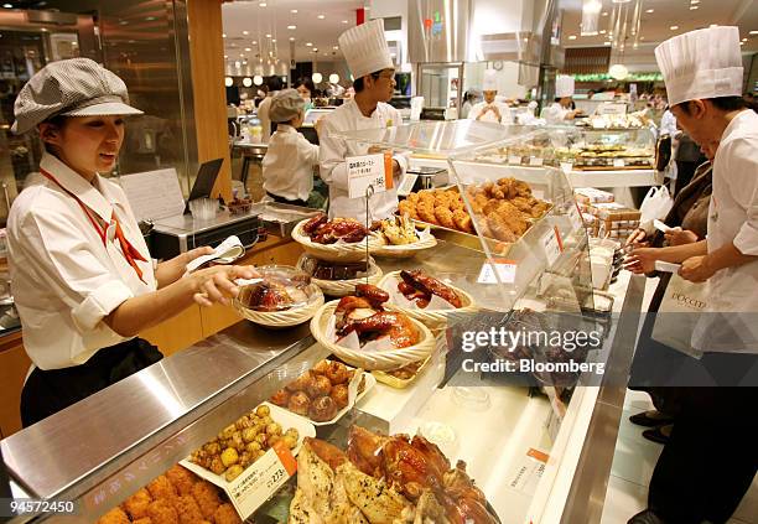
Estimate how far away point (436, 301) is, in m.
1.36
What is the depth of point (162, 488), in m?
1.15
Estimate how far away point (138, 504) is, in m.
1.09
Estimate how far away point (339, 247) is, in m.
1.65
